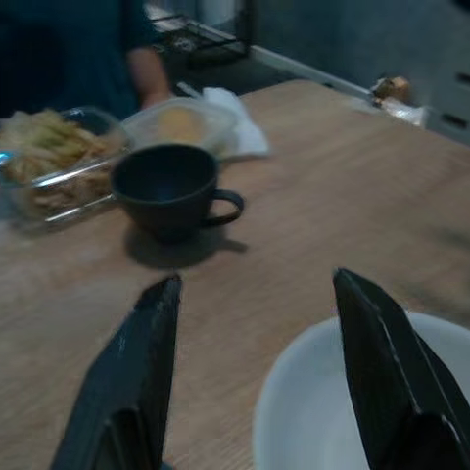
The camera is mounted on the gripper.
<question>Does the dark cup measure wider than 67 mm across?</question>
<answer>yes</answer>
<question>Say the depth of the dark cup. Report lengths in millimetres. Digits only.</question>
<answer>396</answer>
